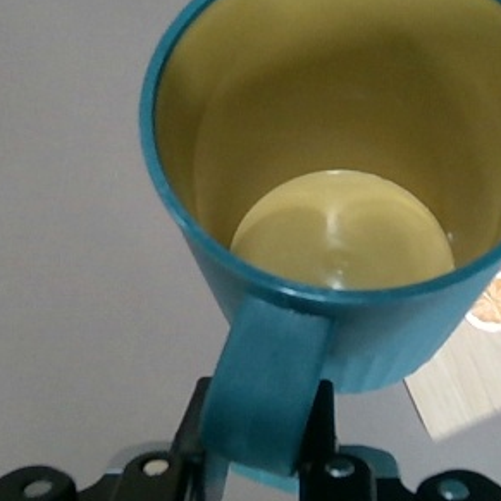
Query: Of the teal handle at (x=262, y=386) and the cup at (x=358, y=107), which lies nearer to the camera? Use a full sentence.
Result: Of the cup at (x=358, y=107) and the teal handle at (x=262, y=386), the one nearer the lens is the teal handle.
Query: From this photo, how wide is the teal handle at (x=262, y=386)? Use a full sentence.
Result: The real-world width of the teal handle at (x=262, y=386) is close to 19 millimeters.
Query: real length of the teal handle at (x=262, y=386)? Use a full sentence.
Result: From one end to the other, the teal handle at (x=262, y=386) is roughly 29 millimeters.
